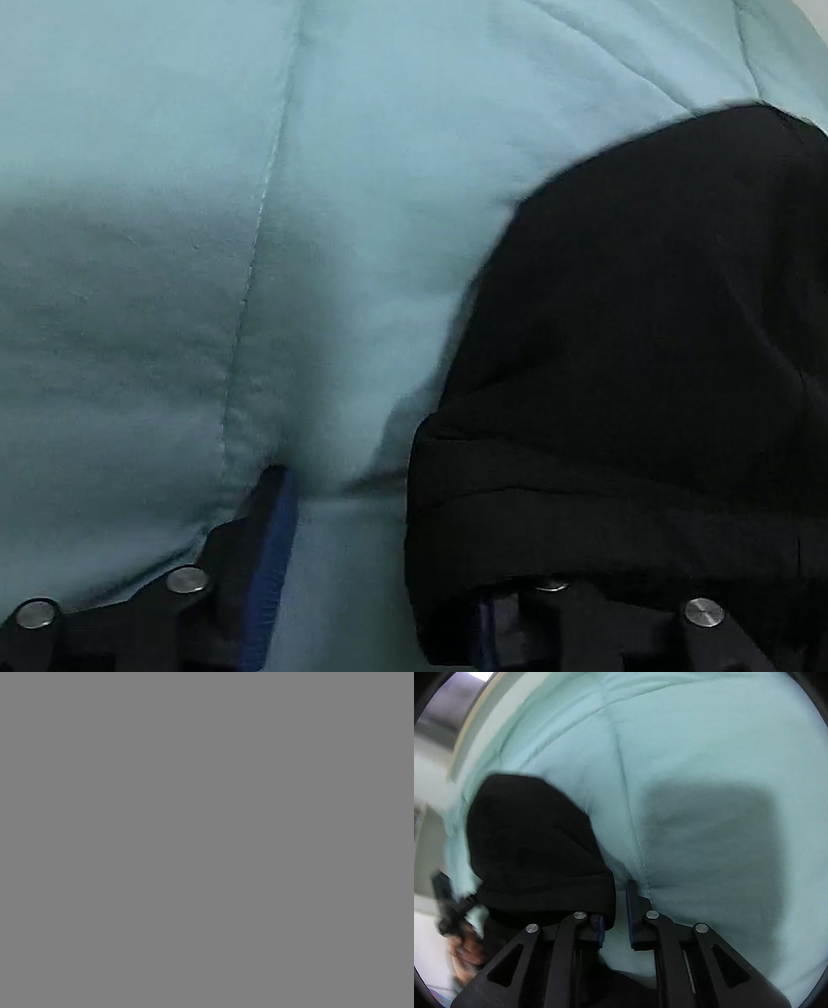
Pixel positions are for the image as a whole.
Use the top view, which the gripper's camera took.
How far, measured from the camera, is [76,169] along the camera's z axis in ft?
0.31

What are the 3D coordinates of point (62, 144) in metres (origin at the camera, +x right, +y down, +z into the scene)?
(-0.080, -0.045, 0.094)

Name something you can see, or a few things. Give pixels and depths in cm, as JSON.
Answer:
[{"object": "teal quilt", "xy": [47, 108], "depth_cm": 9.4}]

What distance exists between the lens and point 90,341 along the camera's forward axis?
3.44 inches

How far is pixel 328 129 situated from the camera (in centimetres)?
12.8

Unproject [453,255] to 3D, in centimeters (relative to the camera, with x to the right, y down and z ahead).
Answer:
(1.0, -2.1, 13.4)

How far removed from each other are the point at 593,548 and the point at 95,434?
3.87 inches

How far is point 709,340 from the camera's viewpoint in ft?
0.41

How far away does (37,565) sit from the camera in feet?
0.23

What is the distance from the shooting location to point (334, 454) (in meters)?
0.10

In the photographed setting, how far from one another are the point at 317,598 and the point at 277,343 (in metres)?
0.05

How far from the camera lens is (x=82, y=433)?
0.270 feet

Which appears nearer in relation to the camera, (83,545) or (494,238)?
(83,545)

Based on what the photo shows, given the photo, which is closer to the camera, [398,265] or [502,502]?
[502,502]

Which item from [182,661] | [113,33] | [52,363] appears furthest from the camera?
[113,33]

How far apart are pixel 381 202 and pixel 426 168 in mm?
20

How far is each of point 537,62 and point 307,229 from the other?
0.430ft

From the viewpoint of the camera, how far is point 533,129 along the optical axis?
6.56 inches
